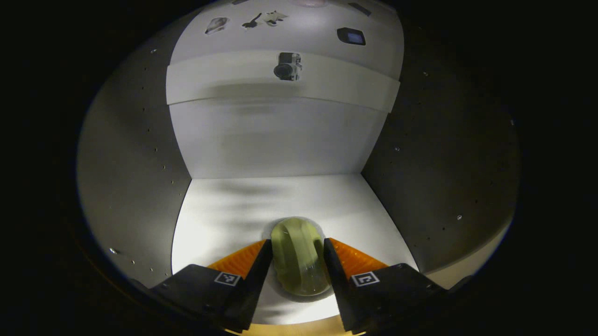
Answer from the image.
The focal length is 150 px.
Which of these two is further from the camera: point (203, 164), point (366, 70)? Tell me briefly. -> Between point (203, 164) and point (366, 70), the object deeper in the scene is point (203, 164).
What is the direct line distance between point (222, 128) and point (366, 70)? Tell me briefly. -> Straight-line distance, point (222, 128) to point (366, 70): 0.233 m.
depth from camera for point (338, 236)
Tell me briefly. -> The range from the camera to point (338, 236) is 0.204 m.
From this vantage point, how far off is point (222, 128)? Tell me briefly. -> Point (222, 128) is at a depth of 0.184 m.
